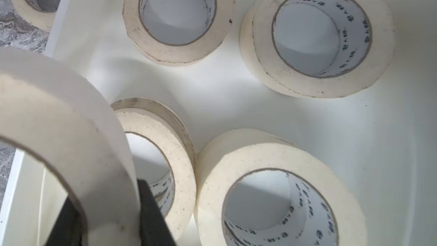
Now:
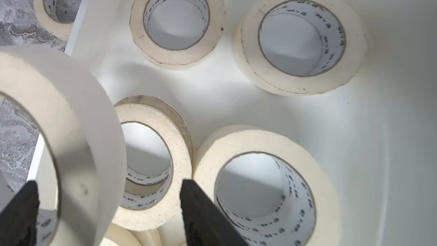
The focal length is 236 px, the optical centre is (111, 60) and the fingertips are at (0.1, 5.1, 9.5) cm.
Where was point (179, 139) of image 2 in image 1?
[182, 153]
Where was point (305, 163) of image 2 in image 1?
[327, 182]
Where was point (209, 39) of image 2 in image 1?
[215, 34]
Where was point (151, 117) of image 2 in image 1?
[150, 128]
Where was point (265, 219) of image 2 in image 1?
[272, 232]
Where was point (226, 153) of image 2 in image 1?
[237, 170]
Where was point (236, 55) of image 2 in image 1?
[244, 51]
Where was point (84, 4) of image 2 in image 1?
out of view
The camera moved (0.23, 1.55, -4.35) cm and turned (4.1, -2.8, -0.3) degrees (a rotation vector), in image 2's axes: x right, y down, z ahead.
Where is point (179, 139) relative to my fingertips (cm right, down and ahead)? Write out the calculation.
In image 1: (182, 153)
Lens distortion: small
With the camera's turn undone = (182, 153) rotated by (-4.1, 2.8, 0.3) degrees = (197, 175)
Parallax in y = 175 − 139 = 36 px
Pixels from centre = 175 − 60 = 115 px
Depth = (focal length × move down − pixels from centre × move ahead) / parallax = (236 × 1.55 − 115 × (-4.35)) / 36 = (365.8 − (-500.25)) / 36 = 866.05 / 36 = 24.1 cm
Right of the camera ≈ 6.9 cm
Down from the camera ≈ 7.5 cm
Offset = (right, down, depth) − fingertips = (6.9, 7.5, 24.1) − (0.1, 5.1, 9.5) = (6.8, 2.4, 14.6) cm
Is that point where the fingertips would close? no
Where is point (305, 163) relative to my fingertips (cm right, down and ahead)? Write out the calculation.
In image 1: (327, 182)
Lens distortion: small
With the camera's turn undone = (327, 182) rotated by (-4.1, 2.8, 0.3) degrees = (359, 212)
Parallax in x = 359 − 305 = 54 px
Pixels from centre = 359 − 111 = 248 px
Depth = (focal length × move right − pixels from centre × move ahead) / parallax = (236 × 0.23 − 248 × (-4.35)) / 54 = (54.28 − (-1078.8)) / 54 = 1133.08 / 54 = 21.0 cm
Right of the camera ≈ 17.3 cm
Down from the camera ≈ 8.5 cm
Offset = (right, down, depth) − fingertips = (17.3, 8.5, 21.0) − (0.1, 5.1, 9.5) = (17.2, 3.4, 11.5) cm
Is that point where the fingertips would close? no
